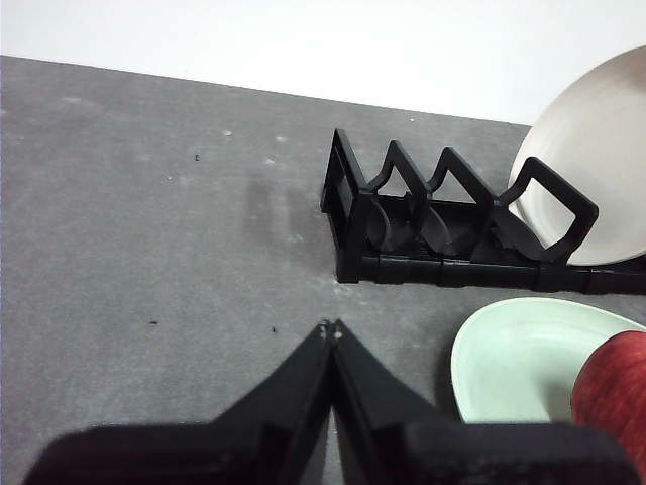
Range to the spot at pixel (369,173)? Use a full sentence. From the viewpoint of this photo, the spot at pixel (369,173) is 20.8 in away.
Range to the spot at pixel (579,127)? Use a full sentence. From the viewpoint of this photo, the spot at pixel (579,127) is 17.4 in away.
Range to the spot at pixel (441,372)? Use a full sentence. From the viewpoint of this photo, the spot at pixel (441,372) is 11.4 in away.
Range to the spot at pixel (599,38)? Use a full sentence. From the viewpoint of this photo, the spot at pixel (599,38) is 28.6 in away.
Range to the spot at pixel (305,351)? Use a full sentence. From the viewpoint of this photo, the spot at pixel (305,351) is 4.3 in away.
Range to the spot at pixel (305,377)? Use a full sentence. From the viewpoint of this photo, the spot at pixel (305,377) is 3.7 in away.
